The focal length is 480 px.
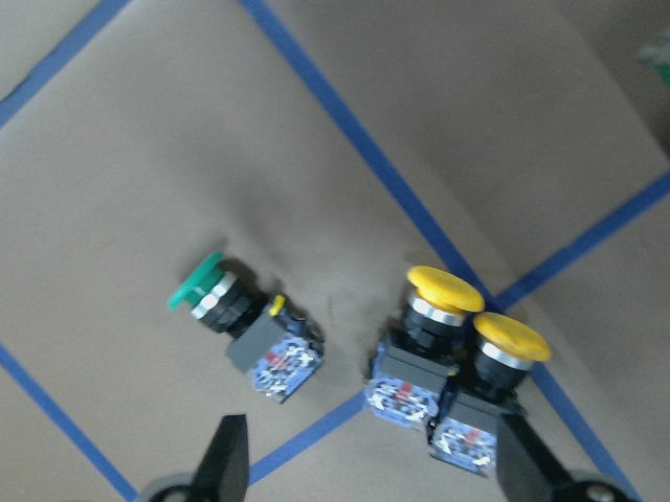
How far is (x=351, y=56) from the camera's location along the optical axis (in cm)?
23.7

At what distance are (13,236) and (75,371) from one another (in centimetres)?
8.3

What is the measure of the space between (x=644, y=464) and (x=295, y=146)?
0.263m

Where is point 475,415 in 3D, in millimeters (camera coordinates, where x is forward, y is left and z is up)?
(242, -68, -83)

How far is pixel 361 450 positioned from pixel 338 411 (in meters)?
0.028

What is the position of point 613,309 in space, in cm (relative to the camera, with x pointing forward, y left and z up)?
(25.6, -14.5, -3.1)

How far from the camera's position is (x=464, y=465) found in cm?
24.9

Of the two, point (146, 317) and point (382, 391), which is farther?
point (146, 317)

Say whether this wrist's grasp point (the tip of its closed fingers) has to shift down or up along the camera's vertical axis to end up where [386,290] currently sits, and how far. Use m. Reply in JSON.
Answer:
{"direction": "up", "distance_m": 0.037}

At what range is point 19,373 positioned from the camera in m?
0.279

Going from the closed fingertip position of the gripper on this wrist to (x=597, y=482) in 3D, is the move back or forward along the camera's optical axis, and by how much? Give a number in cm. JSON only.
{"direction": "back", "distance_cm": 5.3}

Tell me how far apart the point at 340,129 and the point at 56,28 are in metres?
0.151

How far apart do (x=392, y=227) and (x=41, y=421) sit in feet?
0.774

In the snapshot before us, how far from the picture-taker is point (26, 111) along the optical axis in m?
0.249

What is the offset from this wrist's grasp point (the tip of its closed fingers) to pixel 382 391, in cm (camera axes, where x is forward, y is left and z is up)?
(8.3, -1.0, -1.3)

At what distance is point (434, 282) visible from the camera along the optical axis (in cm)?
23.1

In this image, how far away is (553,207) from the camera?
9.70 inches

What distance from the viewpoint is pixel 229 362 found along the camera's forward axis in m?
0.273

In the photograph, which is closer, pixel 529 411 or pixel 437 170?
pixel 437 170

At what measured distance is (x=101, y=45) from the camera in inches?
9.50

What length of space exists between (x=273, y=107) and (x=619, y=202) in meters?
0.181

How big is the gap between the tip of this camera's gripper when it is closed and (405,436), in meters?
0.130

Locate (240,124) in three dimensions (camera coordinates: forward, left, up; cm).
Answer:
(24.6, 5.0, 6.4)

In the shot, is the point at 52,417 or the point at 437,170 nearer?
the point at 437,170

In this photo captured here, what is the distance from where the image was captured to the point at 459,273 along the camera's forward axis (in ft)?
0.843
